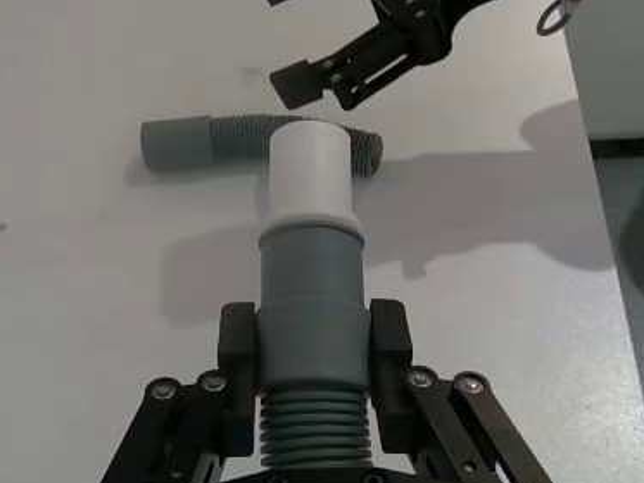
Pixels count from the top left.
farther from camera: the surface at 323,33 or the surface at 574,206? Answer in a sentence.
It would be the surface at 323,33.
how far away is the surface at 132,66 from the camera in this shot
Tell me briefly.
Depth: 16.9 in.
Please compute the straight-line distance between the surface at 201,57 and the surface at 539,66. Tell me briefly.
8.5 in or so.
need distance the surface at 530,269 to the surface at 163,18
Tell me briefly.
Around 11.7 in.
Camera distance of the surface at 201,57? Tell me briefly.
Looks like 17.2 in.
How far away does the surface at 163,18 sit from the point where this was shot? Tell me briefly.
18.2 in.
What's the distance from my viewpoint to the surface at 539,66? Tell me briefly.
Around 17.3 in.
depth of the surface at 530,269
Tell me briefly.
Maybe 13.5 in.
